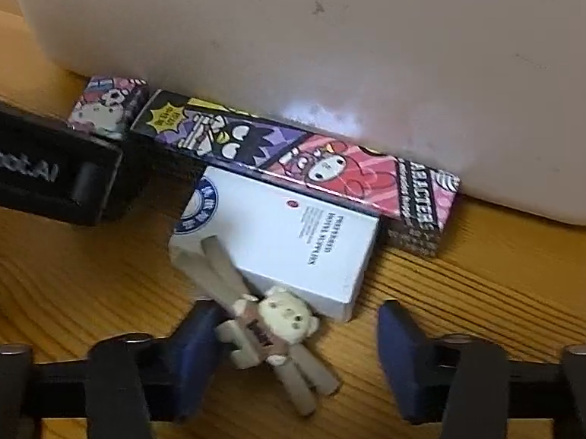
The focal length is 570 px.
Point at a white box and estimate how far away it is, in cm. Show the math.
Pixel: (288, 239)
Edges: (182, 214), (364, 271)
Size in the image = sqrt((364 - 182)^2 + (271 - 214)^2) = 191 px
Physical size ≈ 6.0 cm
Depth = focal length * physical size / size in the image = 570 * 6.0 / 191 = 17.9 cm
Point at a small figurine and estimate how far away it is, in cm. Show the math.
Pixel: (267, 332)
Edges: (185, 250), (331, 395)
Size in the image = sqrt((331 - 185)^2 + (395 - 250)^2) = 206 px
Physical size ≈ 6.2 cm
Depth = focal length * physical size / size in the image = 570 * 6.2 / 206 = 17.2 cm
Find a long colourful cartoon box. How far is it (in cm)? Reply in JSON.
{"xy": [410, 194], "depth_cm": 17.7}
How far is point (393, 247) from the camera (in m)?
0.190
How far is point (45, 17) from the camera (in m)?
0.213
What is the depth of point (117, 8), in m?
0.186
